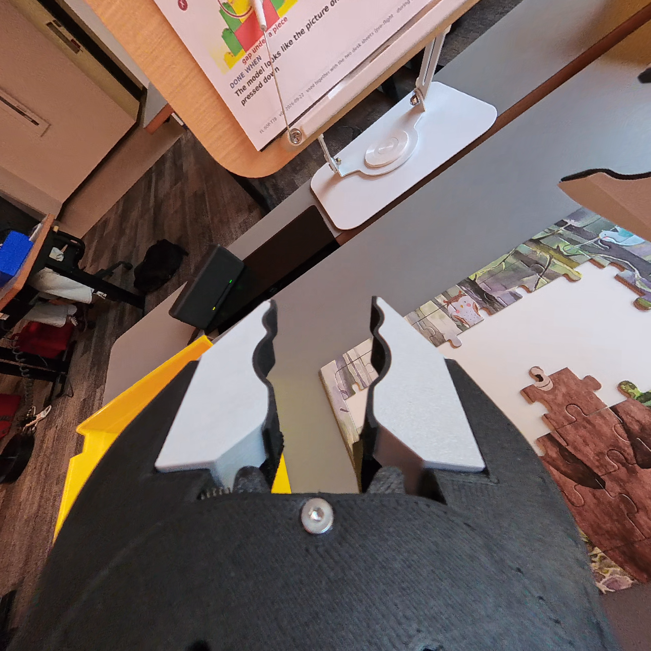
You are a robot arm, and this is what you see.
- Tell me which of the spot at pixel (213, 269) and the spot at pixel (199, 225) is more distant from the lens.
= spot at pixel (199, 225)
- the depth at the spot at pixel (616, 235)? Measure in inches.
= 8.5
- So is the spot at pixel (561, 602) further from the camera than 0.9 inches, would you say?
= Yep.
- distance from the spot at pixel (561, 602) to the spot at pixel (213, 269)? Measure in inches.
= 17.5
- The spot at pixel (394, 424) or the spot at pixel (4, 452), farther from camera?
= spot at pixel (4, 452)
